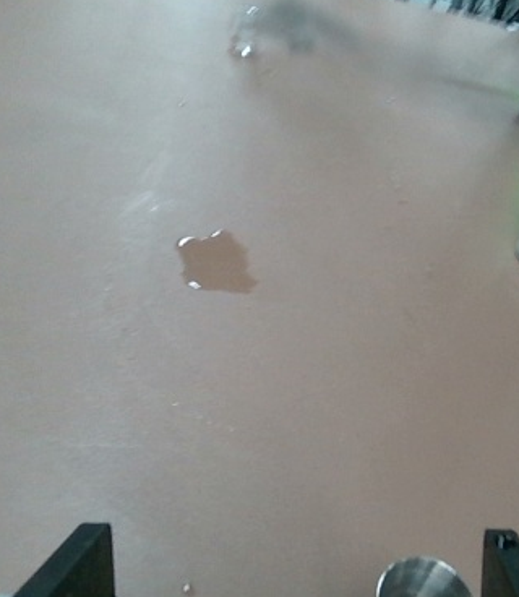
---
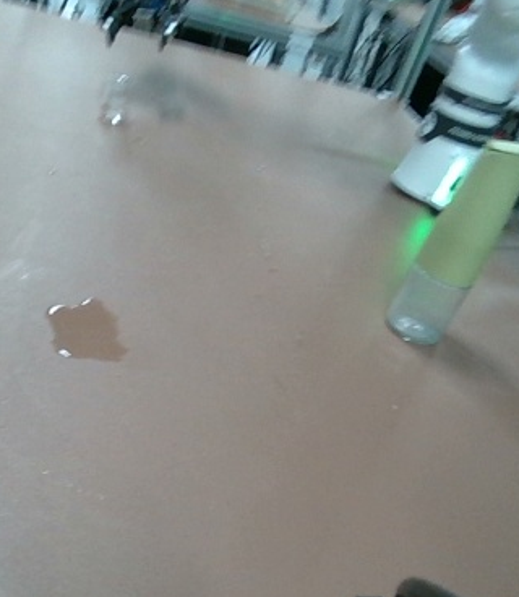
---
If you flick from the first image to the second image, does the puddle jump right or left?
left
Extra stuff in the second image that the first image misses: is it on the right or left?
right
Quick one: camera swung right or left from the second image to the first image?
left
